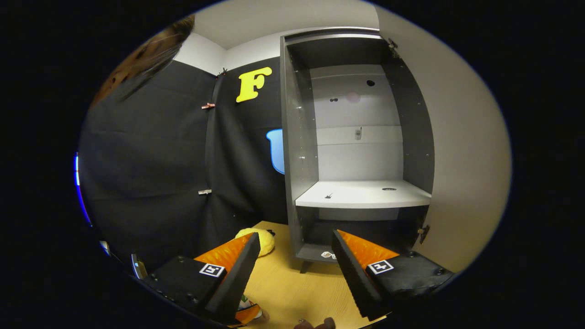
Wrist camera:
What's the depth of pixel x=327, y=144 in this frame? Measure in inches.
Around 23.0 inches.

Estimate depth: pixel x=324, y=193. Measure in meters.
Looks like 0.401 meters.

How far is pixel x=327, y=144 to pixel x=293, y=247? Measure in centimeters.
It's about 45.0 centimeters.

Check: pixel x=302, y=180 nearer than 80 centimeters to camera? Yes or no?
yes

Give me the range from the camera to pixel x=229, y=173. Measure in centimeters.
The camera is 89.5 centimeters from pixel x=229, y=173.

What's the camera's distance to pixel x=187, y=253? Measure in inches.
It's 24.5 inches away.

